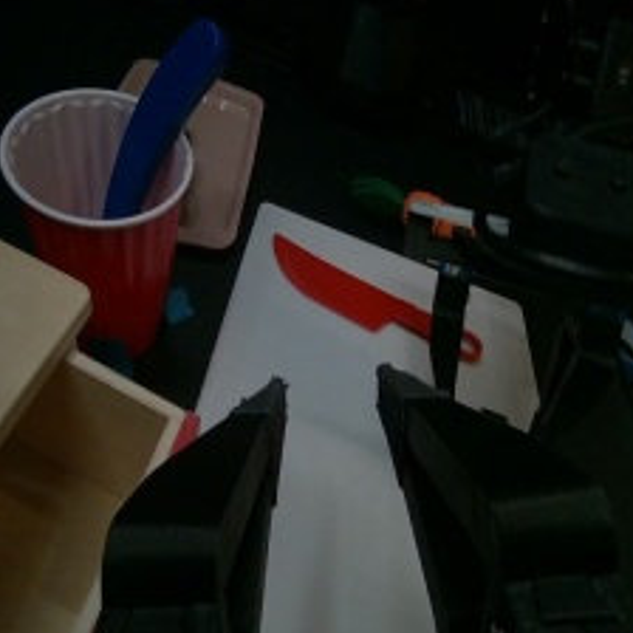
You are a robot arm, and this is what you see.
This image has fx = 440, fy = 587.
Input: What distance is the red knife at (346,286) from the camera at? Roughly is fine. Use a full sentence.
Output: The range from the camera to the red knife at (346,286) is 392mm.
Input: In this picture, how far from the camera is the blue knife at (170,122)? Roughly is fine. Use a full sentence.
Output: Relative to the camera, the blue knife at (170,122) sits at a depth of 256mm.
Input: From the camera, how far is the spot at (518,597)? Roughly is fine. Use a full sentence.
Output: The depth at the spot at (518,597) is 68mm.
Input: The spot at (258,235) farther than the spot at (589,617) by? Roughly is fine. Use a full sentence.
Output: The front-to-back separation from the spot at (589,617) back to the spot at (258,235) is 337mm.
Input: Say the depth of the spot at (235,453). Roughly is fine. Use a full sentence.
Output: The spot at (235,453) lies at roughly 97mm from the camera.
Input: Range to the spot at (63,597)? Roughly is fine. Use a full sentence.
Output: The distance between the lens and the spot at (63,597) is 213mm.
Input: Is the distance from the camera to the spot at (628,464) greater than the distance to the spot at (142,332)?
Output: Yes
